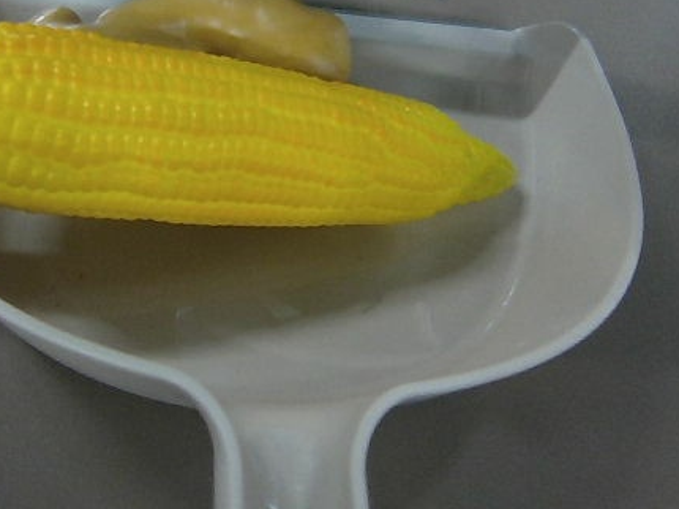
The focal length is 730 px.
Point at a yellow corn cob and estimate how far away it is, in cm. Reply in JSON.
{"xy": [56, 122], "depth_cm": 17.8}
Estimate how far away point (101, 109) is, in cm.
18.2
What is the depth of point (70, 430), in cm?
21.1
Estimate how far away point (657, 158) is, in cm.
28.3
